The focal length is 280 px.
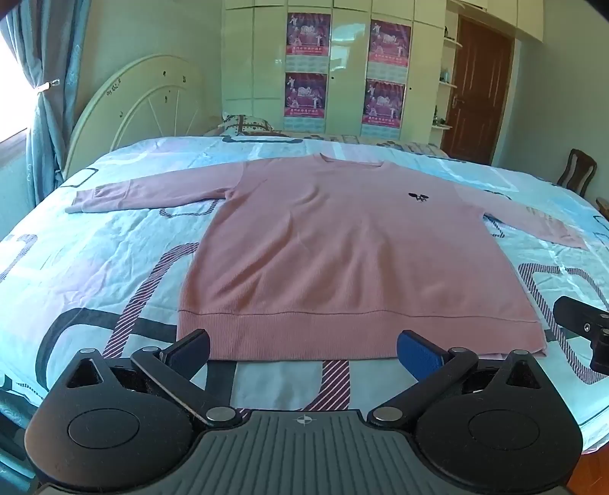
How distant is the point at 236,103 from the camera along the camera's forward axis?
2355 millimetres

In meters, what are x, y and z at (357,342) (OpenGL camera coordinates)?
(0.050, -0.076, -0.270)

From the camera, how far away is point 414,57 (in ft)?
6.601

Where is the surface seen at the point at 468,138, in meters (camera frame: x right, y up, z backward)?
(2.012, 1.560, -2.883)

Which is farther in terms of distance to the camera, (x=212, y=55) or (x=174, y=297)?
(x=212, y=55)

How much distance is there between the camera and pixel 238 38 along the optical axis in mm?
1928

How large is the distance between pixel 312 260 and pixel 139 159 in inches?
24.52

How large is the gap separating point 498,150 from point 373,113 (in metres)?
1.930

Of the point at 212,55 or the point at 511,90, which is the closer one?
the point at 212,55

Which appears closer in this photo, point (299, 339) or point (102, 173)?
point (299, 339)

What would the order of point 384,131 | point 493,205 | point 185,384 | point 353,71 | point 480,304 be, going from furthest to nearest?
point 384,131 → point 353,71 → point 493,205 → point 480,304 → point 185,384

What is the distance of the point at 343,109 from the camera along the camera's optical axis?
239.1cm

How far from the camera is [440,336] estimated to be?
0.276 metres

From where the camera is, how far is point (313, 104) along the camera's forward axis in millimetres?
2367

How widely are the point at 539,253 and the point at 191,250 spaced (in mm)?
625

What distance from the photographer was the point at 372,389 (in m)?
0.232

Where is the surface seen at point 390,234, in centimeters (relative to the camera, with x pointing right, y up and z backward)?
(12.9, 4.6, -42.6)

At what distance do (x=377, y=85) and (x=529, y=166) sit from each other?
6.493 feet

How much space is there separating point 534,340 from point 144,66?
1.696 meters

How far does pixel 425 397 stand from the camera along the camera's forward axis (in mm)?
67

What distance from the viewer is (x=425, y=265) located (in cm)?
36.7

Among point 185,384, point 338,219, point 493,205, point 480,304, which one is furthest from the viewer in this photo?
point 493,205

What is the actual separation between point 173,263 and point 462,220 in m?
0.497
